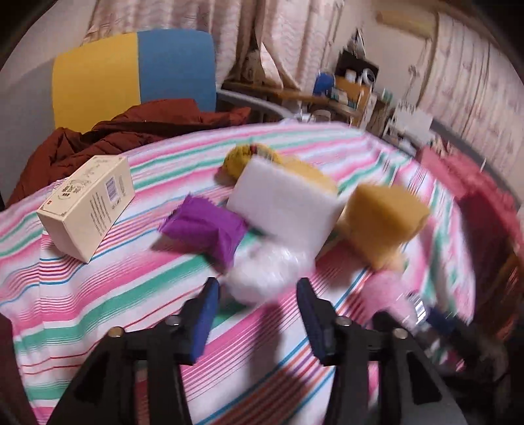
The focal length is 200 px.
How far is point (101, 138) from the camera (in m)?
0.316
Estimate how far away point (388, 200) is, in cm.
11.8
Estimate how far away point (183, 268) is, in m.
0.144
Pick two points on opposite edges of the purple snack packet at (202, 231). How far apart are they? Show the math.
Physical size ≈ 3.7 cm
Edge pixels: (194, 248), (217, 206)
Size in the image = √((217 - 194)² + (248 - 206)²) = 48 px
